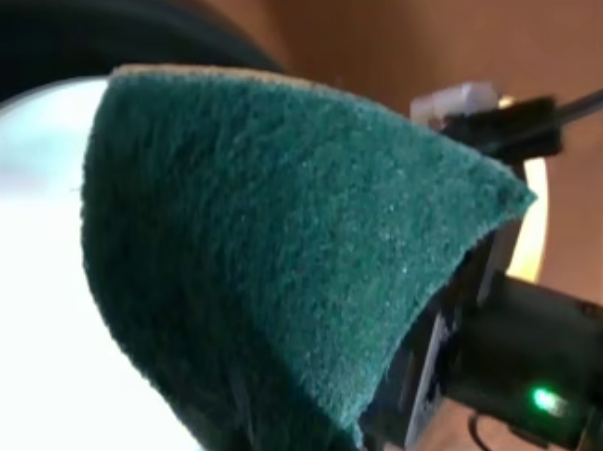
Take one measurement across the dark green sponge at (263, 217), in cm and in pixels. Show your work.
Physical size ≈ 5.3 cm
Edges: (147, 373), (353, 97)
Size in the image = √((353 - 147)² + (373 - 97)²) = 344 px
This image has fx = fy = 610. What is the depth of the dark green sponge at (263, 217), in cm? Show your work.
Depth = focal length × physical size / size in the image = 610 × 5.3 / 344 = 9.4 cm
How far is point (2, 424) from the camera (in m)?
0.22
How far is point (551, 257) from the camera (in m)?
0.61
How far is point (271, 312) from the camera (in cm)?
8.7
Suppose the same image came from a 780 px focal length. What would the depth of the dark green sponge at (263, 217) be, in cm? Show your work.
Depth = focal length × physical size / size in the image = 780 × 5.3 / 344 = 12.0 cm
